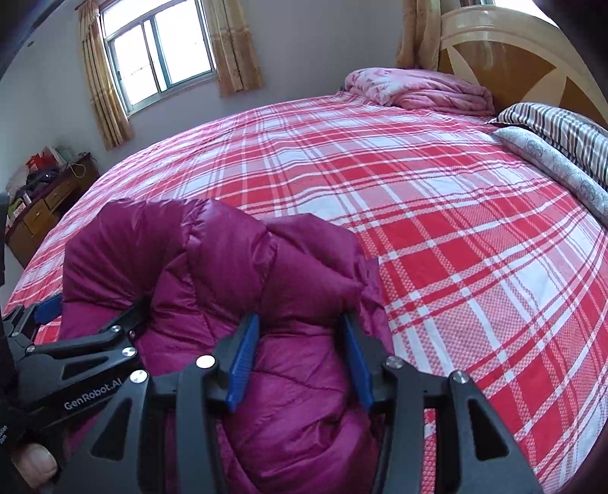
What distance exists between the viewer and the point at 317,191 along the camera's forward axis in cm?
25.5

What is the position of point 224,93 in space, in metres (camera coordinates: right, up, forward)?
(-0.574, 1.322, 1.449)

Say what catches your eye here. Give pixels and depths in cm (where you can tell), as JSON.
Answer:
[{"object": "headboard", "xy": [512, 49]}, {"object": "pink quilt", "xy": [418, 91], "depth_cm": 52.9}]

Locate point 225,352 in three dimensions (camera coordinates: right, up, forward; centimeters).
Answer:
(-2.9, -3.7, 8.5)

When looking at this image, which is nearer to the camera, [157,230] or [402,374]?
[402,374]

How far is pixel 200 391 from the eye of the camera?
6.0 cm

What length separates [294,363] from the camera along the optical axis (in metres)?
0.10

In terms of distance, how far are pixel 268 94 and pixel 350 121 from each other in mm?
1508

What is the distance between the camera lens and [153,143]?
5.350 ft

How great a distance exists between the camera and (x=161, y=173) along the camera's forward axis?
462mm

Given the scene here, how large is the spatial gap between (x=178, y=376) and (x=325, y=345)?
69 millimetres

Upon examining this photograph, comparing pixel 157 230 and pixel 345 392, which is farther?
pixel 157 230

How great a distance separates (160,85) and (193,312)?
2.29 meters

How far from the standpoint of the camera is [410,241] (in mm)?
176

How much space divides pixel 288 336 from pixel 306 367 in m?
0.02

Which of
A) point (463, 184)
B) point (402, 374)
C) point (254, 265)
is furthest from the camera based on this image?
point (463, 184)

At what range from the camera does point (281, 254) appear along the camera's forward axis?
11.9 centimetres

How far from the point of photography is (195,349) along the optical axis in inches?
4.34
